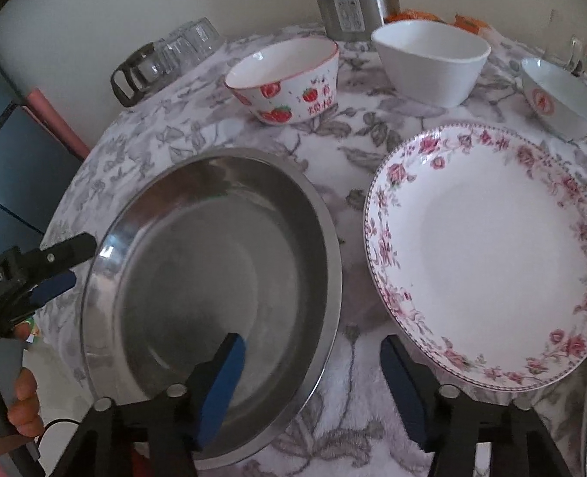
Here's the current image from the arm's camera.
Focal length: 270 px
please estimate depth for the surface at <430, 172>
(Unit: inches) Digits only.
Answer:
6.7
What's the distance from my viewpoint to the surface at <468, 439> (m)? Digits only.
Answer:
0.042
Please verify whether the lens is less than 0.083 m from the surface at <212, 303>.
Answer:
No
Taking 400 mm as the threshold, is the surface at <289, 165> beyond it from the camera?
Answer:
No
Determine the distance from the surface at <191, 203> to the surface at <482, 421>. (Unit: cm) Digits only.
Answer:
25.4
